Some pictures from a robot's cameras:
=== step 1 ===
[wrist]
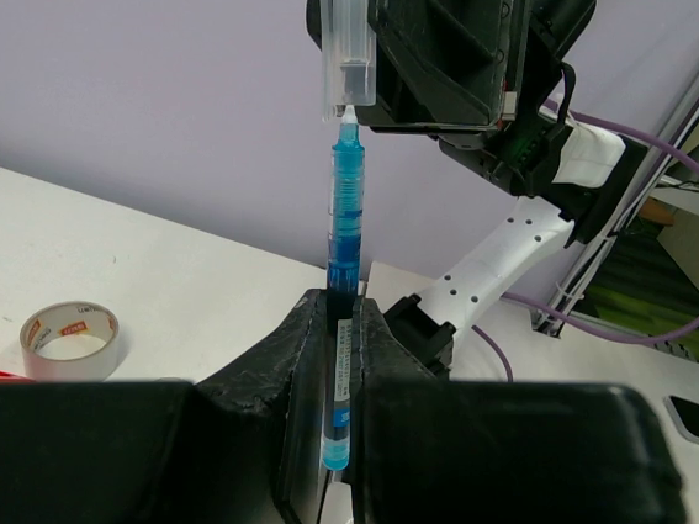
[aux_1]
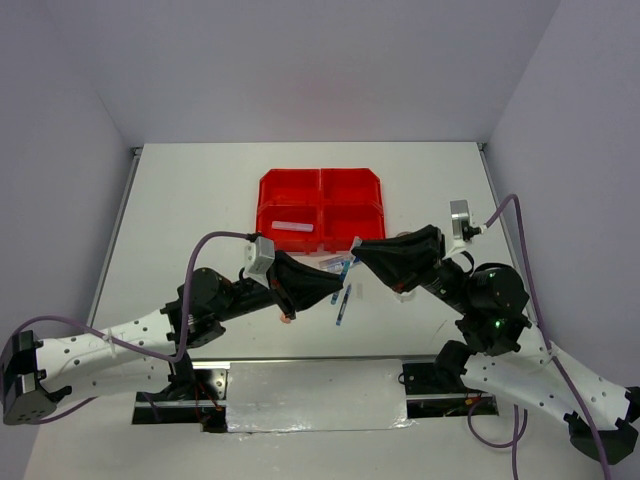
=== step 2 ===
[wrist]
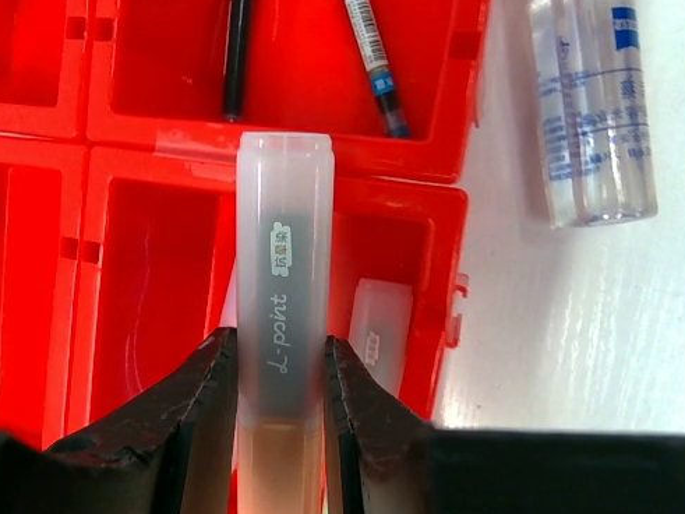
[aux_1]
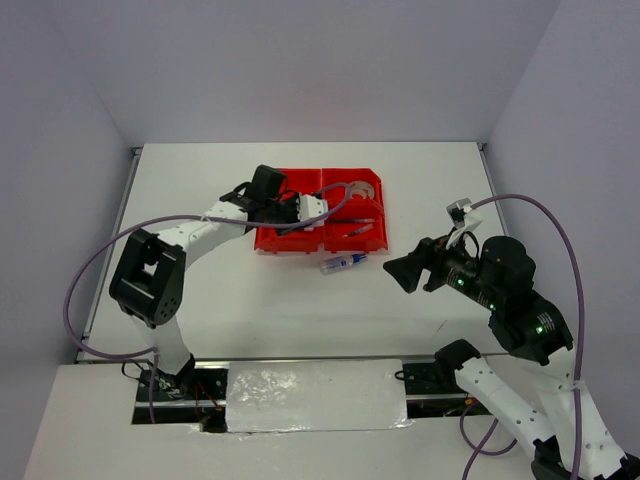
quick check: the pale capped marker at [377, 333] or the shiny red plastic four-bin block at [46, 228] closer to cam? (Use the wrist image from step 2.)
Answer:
pale capped marker
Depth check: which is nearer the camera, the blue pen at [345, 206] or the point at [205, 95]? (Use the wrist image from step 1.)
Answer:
blue pen at [345, 206]
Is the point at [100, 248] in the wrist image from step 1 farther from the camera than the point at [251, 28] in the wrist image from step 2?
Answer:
yes
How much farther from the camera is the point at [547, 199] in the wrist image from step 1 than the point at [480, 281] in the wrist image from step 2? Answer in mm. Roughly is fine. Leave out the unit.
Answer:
288
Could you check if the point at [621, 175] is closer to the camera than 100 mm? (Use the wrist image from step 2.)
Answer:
no
